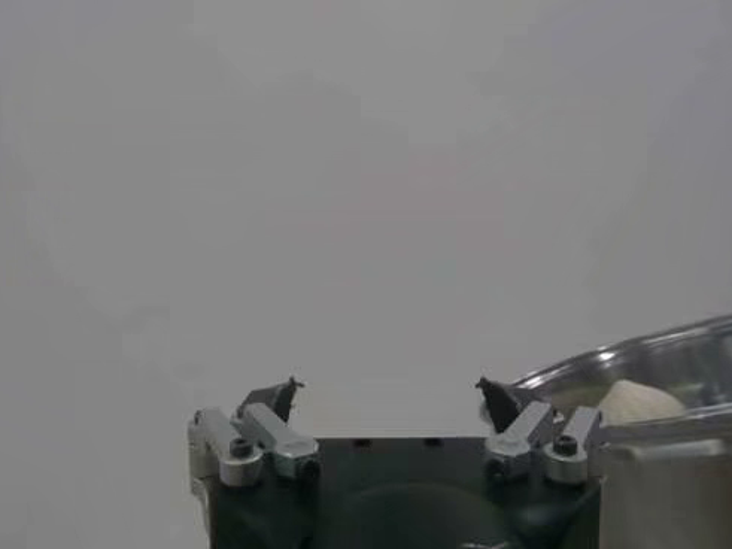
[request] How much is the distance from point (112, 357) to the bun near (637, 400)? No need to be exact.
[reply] Approx. 55 cm
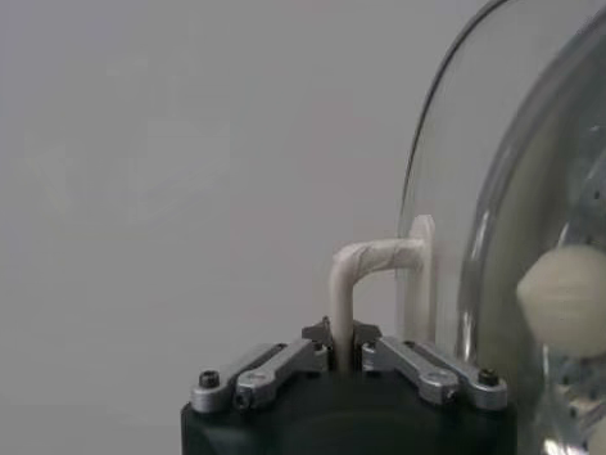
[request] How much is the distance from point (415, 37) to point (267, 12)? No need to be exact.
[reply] Approx. 21 cm
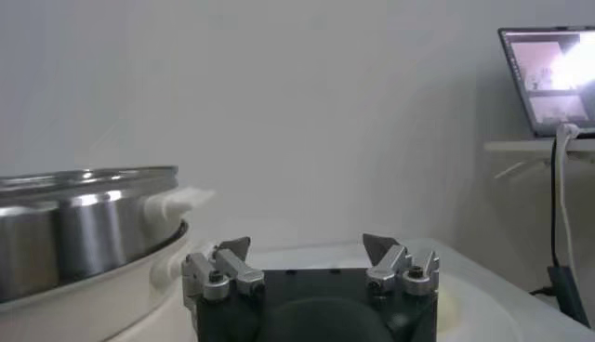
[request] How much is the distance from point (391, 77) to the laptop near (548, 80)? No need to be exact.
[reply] Approx. 32 cm
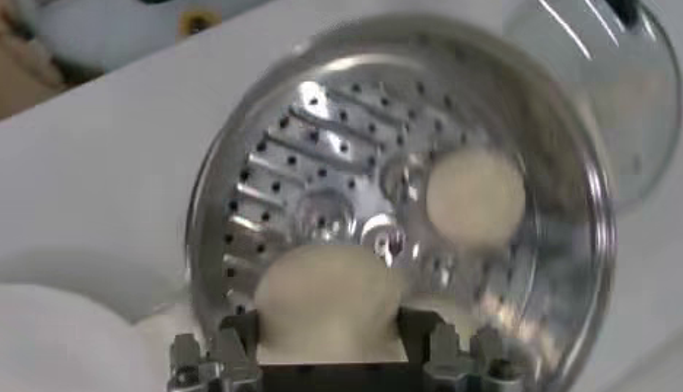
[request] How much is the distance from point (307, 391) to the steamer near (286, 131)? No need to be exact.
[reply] Approx. 23 cm
